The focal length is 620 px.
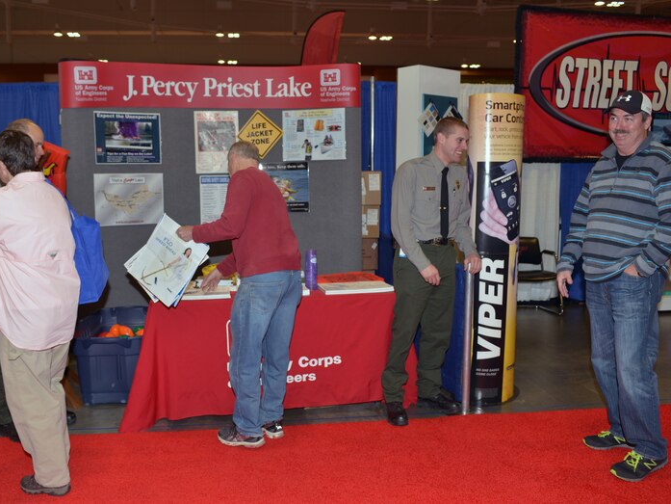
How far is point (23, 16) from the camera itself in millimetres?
11009

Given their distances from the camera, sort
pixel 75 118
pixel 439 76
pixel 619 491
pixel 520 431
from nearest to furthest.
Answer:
pixel 619 491, pixel 520 431, pixel 75 118, pixel 439 76

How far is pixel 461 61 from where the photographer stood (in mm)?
13067

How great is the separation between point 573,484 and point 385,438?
38.4 inches

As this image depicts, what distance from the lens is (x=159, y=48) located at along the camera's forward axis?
39.8 feet

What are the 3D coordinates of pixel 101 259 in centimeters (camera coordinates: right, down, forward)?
(-114, 4, 300)

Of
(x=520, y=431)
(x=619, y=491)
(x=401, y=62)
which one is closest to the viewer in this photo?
(x=619, y=491)

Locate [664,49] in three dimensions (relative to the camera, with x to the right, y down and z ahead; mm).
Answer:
(3367, -2068, 6389)

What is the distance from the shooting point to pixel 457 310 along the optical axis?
408cm

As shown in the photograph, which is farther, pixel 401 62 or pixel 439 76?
pixel 401 62

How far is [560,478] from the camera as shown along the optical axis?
9.80 feet

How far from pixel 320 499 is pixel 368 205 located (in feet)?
11.3

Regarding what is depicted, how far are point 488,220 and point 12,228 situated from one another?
8.92 feet

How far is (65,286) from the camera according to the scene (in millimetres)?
2650

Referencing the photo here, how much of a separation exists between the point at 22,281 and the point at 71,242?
27 cm

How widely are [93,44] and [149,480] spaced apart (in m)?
11.0

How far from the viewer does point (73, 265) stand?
2.71 meters

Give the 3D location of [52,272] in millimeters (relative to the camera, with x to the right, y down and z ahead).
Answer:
(-1201, 86, 2596)

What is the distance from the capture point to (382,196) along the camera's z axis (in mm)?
6684

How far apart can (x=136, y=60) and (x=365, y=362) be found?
1040cm

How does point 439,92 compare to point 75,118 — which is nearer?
point 75,118

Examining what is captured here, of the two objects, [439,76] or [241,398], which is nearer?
[241,398]

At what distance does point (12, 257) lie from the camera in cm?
253
